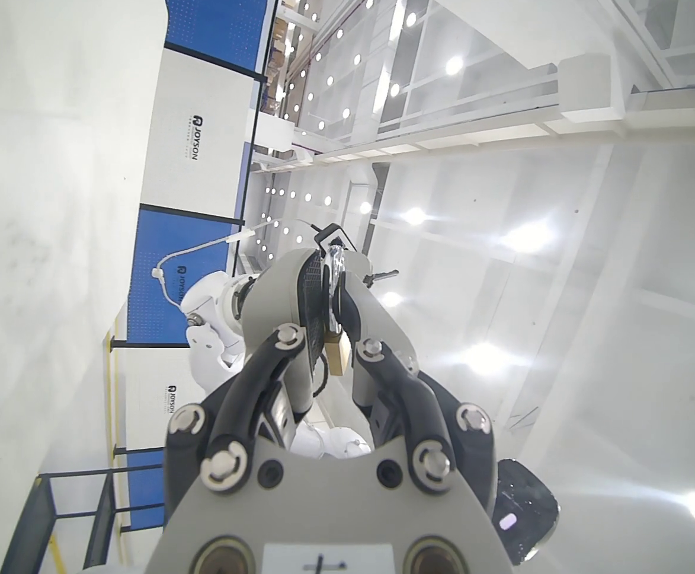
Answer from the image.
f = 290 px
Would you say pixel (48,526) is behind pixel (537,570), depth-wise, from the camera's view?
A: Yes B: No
B: No
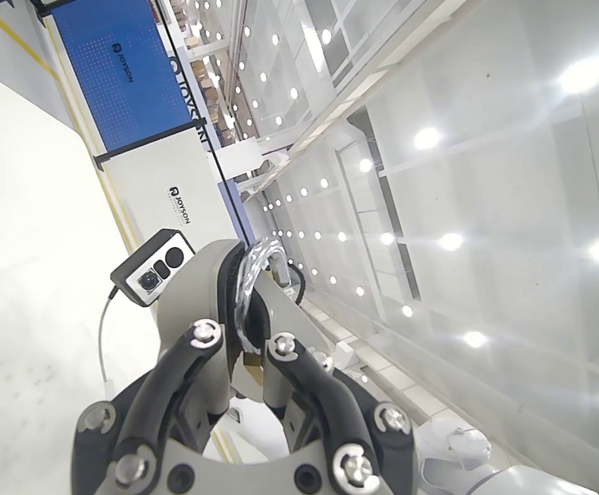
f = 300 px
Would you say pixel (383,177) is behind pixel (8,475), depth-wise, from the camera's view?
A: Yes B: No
A: Yes
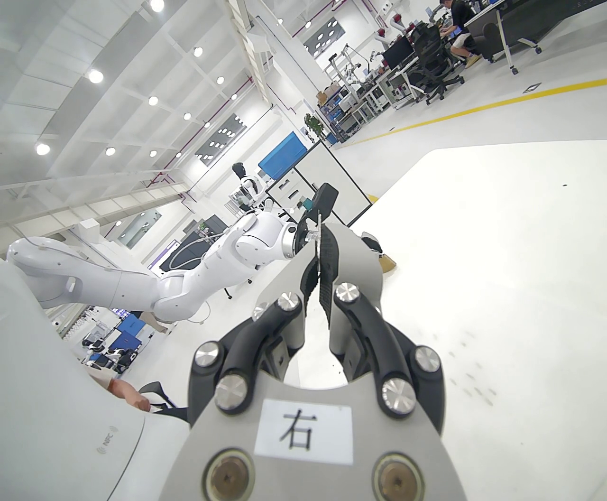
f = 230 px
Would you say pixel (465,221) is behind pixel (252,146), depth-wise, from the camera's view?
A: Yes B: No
B: No
